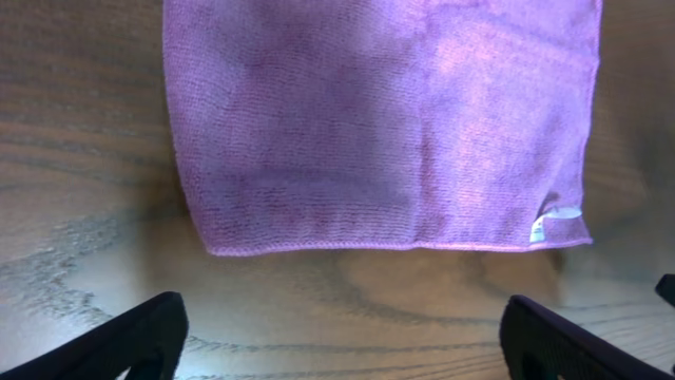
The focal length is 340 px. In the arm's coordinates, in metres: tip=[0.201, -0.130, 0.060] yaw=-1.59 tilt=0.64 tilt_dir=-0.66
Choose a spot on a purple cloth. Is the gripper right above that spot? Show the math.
Purple cloth: pixel (381, 117)
Where the gripper would land: (275, 268)
Offset right in the picture: about 0.052 m
Offset up in the picture: about 0.076 m
Picture right, in the arm's axes = (cos(yaw), sin(yaw)) = (cos(-1.59), sin(-1.59)) = (-0.019, -1.000)
Picture up, in the arm's axes = (-sin(yaw), cos(yaw)) = (1.000, -0.019)
Move = offset right * picture right + offset up * picture up = 0.052 * (-0.019, -1.000) + 0.076 * (1.000, -0.019) = (0.075, -0.053) m
New position = tip + move = (0.201, -0.130) + (0.075, -0.053) = (0.276, -0.183) m
Length of the move = sqrt(0.075^2 + (-0.053)^2) = 0.092 m
Lined up (within 0.02 m)? 0.092 >= 0.02, so no
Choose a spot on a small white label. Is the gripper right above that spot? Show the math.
Small white label: pixel (561, 212)
Where the gripper would land: (275, 268)
Offset right in the picture: about 0.186 m
Offset up in the picture: about 0.027 m
Picture right, in the arm's axes = (cos(yaw), sin(yaw)) = (cos(-1.59), sin(-1.59)) = (-0.019, -1.000)
Picture up, in the arm's axes = (-sin(yaw), cos(yaw)) = (1.000, -0.019)
Move = offset right * picture right + offset up * picture up = 0.186 * (-0.019, -1.000) + 0.027 * (1.000, -0.019) = (0.023, -0.187) m
New position = tip + move = (0.201, -0.130) + (0.023, -0.187) = (0.224, -0.317) m
Length of the move = sqrt(0.023^2 + (-0.187)^2) = 0.188 m
Lined up (within 0.02 m)? 0.188 >= 0.02, so no
